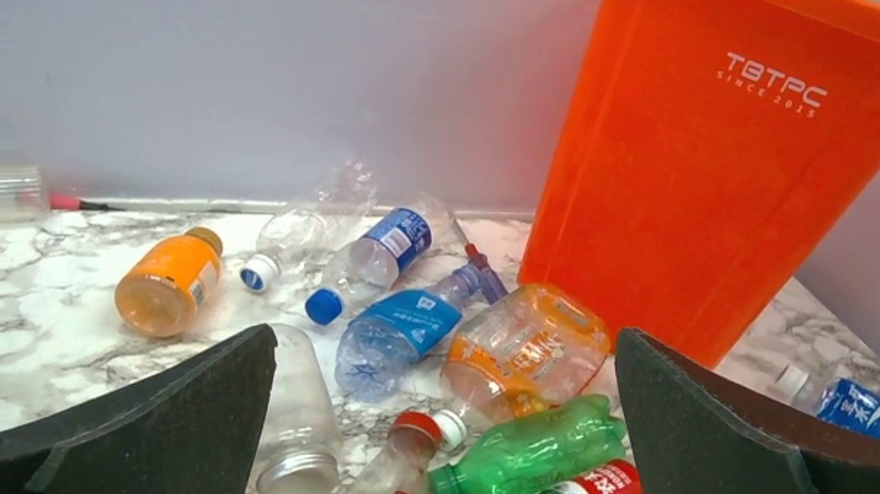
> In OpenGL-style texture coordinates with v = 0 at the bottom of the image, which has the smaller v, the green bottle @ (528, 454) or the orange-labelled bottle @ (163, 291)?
The green bottle
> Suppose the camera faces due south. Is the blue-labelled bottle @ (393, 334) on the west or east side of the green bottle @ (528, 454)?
East
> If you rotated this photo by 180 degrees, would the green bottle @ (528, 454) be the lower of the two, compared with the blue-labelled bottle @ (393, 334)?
No
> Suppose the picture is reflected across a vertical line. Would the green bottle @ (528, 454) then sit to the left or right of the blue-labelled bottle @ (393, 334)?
Left
